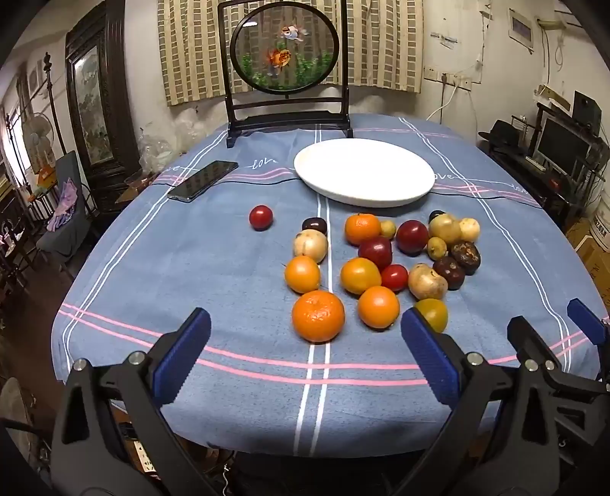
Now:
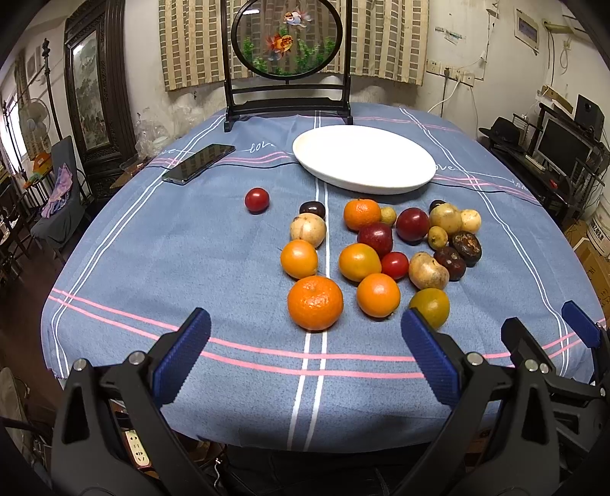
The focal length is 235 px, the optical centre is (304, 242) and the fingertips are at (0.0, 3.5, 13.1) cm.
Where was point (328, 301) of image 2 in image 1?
[330, 314]
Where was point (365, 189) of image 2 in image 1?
[365, 202]
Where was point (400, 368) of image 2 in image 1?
[401, 376]
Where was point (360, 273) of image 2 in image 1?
[361, 286]
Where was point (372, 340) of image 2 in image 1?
[373, 350]
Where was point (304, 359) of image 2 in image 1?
[309, 369]
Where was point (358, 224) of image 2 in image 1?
[359, 238]
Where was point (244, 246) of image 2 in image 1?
[250, 262]
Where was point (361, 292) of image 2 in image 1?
[362, 304]
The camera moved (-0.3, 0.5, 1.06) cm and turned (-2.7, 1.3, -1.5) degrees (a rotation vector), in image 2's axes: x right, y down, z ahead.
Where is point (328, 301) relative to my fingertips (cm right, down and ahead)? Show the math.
Match in image 1: (330, 314)
Lens distortion: small
With the camera's turn undone = (330, 314) rotated by (2.7, -1.3, 1.5) degrees = (323, 302)
Disparity in x = 323 - 328 = -5 px, too small to triangulate
Depth ≈ 17.4 cm
Right of the camera = (x - centre x) × depth / focal length = (328 - 304) × 17.4 / 235 = 1.8 cm
Down from the camera = (y - centre y) × depth / focal length = (301 - 242) × 17.4 / 235 = 4.4 cm
From the fingertips = (right, down, depth) - fingertips = (1.8, 4.4, 17.4) - (0.0, 3.5, 13.1) = (1.8, 0.9, 4.3) cm
If I closed now, would that point be between the fingertips? no
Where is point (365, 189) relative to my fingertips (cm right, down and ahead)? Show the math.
Match in image 1: (365, 202)
Lens distortion: small
With the camera's turn undone = (365, 202) rotated by (2.7, -1.3, 1.5) degrees = (361, 192)
Disparity in x = 361 - 365 = -4 px, too small to triangulate
Depth ≈ 30.6 cm
Right of the camera ≈ 8.2 cm
Down from the camera ≈ -7.2 cm
From the fingertips = (right, down, depth) - fingertips = (8.2, -7.2, 30.6) - (0.0, 3.5, 13.1) = (8.2, -10.7, 17.5) cm
If I closed now, would that point be between the fingertips? no
